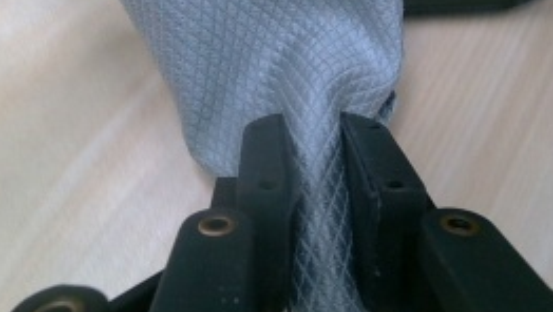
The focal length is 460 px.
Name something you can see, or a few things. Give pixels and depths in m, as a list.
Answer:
- grey cloth (285, 7): 0.089 m

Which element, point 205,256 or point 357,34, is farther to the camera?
point 357,34

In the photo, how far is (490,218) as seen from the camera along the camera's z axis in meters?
0.128

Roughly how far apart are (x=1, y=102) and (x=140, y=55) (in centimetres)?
4.2

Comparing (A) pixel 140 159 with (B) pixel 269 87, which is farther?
(A) pixel 140 159

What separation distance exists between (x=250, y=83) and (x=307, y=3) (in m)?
0.020

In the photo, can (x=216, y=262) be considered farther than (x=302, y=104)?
No

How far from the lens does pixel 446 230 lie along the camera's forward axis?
0.068m

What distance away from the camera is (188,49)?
0.092 m

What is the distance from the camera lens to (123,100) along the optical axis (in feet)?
0.435

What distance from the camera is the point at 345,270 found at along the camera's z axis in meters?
0.082

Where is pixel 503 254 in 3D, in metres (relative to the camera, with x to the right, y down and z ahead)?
(0.030, 0.013, 0.063)

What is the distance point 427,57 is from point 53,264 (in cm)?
12.3

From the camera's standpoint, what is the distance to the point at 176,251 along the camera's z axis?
0.064m

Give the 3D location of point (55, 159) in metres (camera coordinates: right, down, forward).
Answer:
(-0.061, 0.001, 0.125)

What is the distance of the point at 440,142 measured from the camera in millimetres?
135

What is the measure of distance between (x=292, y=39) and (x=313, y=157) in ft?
0.081

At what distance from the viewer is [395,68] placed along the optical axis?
10.2 centimetres
